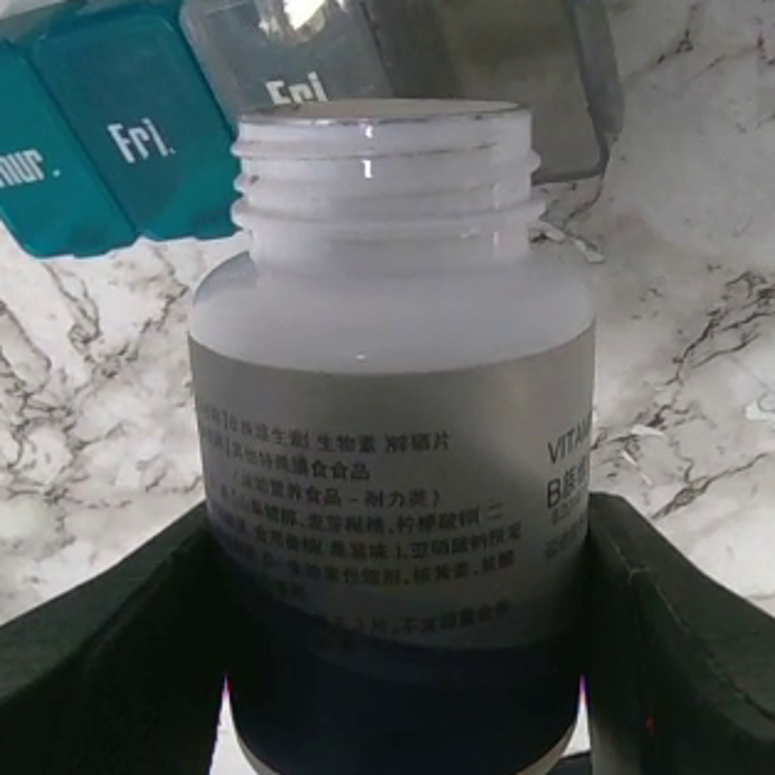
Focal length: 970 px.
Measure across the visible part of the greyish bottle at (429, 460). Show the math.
True span ~ 4.6 cm
Edge pixels: (203, 460), (588, 460)
Span in the image = 588 - 203 = 385 px
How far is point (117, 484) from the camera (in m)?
0.278
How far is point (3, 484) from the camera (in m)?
0.296
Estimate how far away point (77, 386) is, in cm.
24.9
